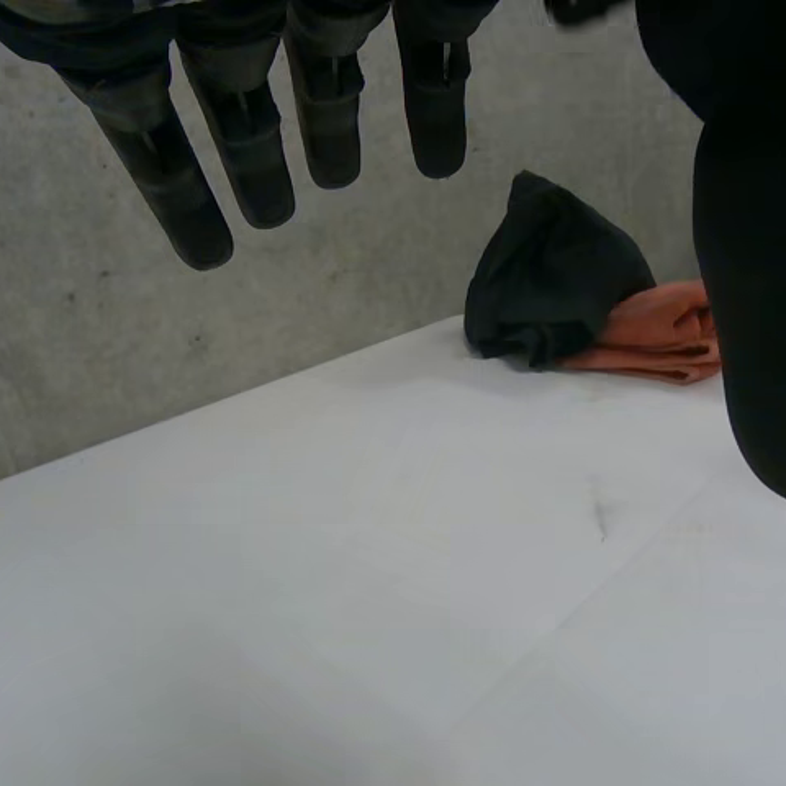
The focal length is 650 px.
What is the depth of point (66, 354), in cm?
63.6
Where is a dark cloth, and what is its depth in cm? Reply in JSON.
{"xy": [557, 266], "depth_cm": 71.9}
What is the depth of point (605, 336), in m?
0.687
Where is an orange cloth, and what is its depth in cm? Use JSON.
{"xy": [659, 334], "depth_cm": 61.9}
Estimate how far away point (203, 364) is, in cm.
74.1
